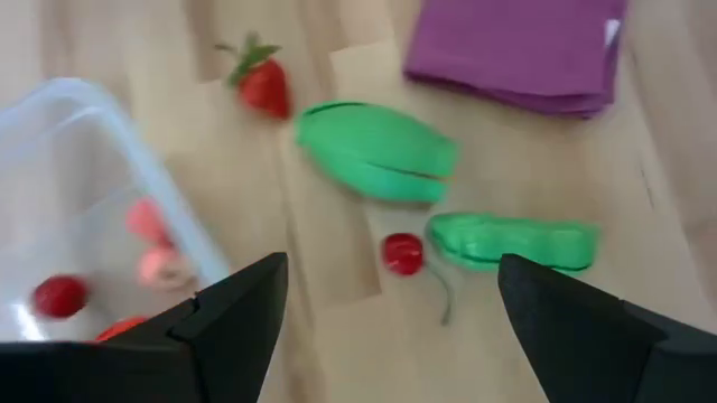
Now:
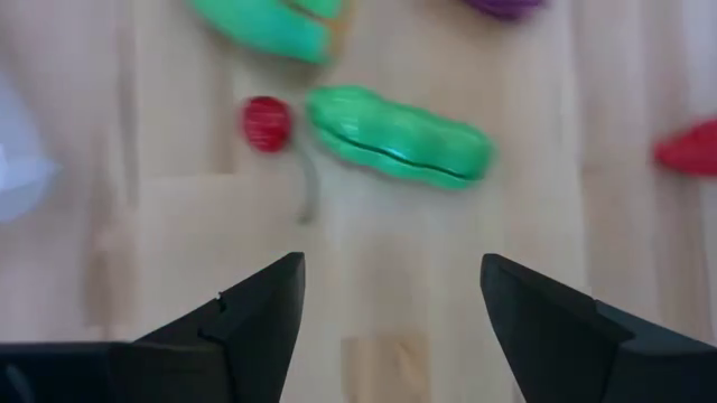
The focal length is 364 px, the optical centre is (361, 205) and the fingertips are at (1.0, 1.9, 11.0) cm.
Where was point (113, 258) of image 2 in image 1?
[305, 374]
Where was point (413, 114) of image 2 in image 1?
[522, 226]
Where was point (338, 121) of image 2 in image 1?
[463, 246]
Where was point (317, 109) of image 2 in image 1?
[442, 236]
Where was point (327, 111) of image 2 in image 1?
[452, 238]
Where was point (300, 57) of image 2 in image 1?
[421, 200]
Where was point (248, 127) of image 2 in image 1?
[388, 259]
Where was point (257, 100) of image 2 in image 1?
[392, 237]
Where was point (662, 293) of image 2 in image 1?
out of view
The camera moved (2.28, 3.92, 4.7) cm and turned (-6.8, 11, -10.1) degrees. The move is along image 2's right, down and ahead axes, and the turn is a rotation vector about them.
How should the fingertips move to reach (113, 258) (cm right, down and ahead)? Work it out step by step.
Same point in image 1: (305, 374)
Lens distortion: small
Corrected for the turn = (305, 374) rotated by (6.8, -11, 10.1) degrees = (209, 313)
Shift in x = 209 − 113 = 96 px
Pixels from centre = 209 − 361 = -152 px
Depth = (focal length × move right − pixels from centre × move ahead) / shift = (364 × 2.28 − (-152) × 4.7) / 96 = (829.92 − (-714.4)) / 96 = 1544.32 / 96 = 16.1 cm
Right of the camera = (x − centre x) × depth / focal length = (113 − 361) × 16.1 / 364 = -11.0 cm
Down from the camera = (y − centre y) × depth / focal length = (258 − 205) × 16.1 / 364 = 2.3 cm
Offset = (right, down, depth) − fingertips = (-11.0, 2.3, 16.1) − (1.0, 1.9, 11.0) = (-12.0, 0.4, 5.1) cm
Between the fingers? no
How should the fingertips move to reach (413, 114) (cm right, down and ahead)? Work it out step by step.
Same point in image 1: (522, 226)
Lens distortion: small
Corrected for the turn = (522, 226) rotated by (6.8, -11, 10.1) degrees = (442, 203)
Shift in y = 203 − 114 = 89 px
Pixels from centre = 203 − 205 = -2 px
Depth = (focal length × move down − pixels from centre × move ahead) / shift = (364 × 3.92 − (-2) × 4.7) / 89 = (1426.88 − (-9.4)) / 89 = 1436.28 / 89 = 16.1 cm
Right of the camera = (x − centre x) × depth / focal length = (413 − 361) × 16.1 / 364 = 2.3 cm
Down from the camera = (y − centre y) × depth / focal length = (114 − 205) × 16.1 / 364 = -4.0 cm
Offset = (right, down, depth) − fingertips = (2.3, -4.0, 16.1) − (1.0, 1.9, 11.0) = (1.3, -5.9, 5.1) cm
Between the fingers? no
